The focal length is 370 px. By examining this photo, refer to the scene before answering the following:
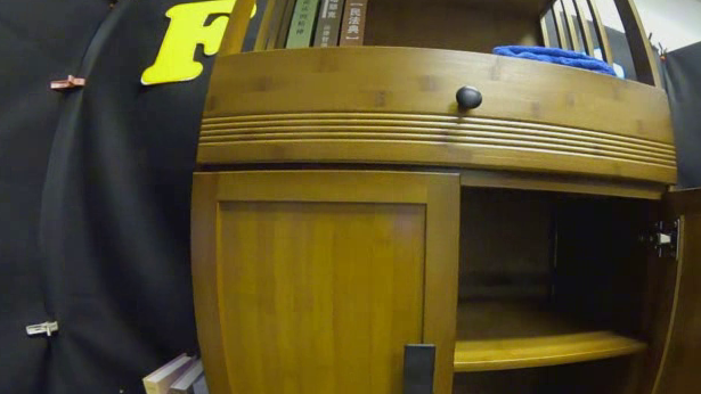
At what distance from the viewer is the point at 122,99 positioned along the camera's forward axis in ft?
2.712

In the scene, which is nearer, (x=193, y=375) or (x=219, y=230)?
(x=219, y=230)

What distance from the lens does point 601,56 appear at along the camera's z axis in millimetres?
516

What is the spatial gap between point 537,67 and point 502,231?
1.352 ft

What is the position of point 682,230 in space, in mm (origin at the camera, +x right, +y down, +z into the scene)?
(360, 29, 276)

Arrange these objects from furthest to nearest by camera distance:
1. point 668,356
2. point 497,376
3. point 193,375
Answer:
point 497,376
point 193,375
point 668,356

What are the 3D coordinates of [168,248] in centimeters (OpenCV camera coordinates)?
(-45.1, 12.8, 80.6)

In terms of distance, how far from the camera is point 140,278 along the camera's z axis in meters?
0.795

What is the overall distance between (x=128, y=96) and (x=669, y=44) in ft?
6.302

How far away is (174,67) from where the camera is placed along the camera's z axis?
0.848 metres

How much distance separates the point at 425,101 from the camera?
1.201 ft

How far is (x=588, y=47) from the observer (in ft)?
1.709

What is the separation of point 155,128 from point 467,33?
0.809 meters

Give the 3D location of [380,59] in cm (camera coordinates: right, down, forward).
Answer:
(2.8, -17.4, 38.0)

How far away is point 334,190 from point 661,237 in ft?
1.252

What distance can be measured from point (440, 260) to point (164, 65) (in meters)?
0.923

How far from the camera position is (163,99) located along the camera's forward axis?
2.747 ft

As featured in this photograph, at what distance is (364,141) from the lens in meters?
0.366

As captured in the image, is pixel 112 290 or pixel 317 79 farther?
pixel 112 290

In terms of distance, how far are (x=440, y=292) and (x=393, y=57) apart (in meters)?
0.292

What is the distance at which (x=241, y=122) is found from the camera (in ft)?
1.249

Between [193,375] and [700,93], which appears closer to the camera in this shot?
[193,375]

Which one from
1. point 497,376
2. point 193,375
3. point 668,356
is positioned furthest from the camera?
point 497,376
